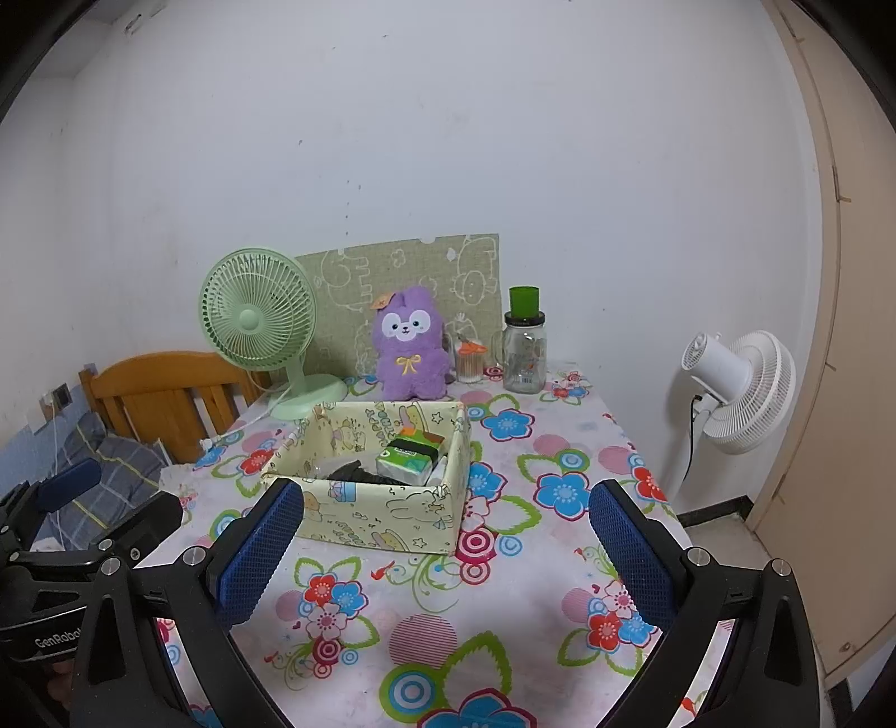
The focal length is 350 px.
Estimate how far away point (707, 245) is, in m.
0.59
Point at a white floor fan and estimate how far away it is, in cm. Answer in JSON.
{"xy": [740, 381], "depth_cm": 52.1}
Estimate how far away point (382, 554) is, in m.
0.32
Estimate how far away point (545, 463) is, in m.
0.44
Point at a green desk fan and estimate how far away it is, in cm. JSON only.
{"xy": [258, 325], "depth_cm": 48.4}
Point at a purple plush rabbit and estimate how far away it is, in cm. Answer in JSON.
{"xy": [412, 345], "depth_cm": 61.1}
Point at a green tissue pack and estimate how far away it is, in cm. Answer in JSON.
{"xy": [407, 457], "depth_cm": 35.0}
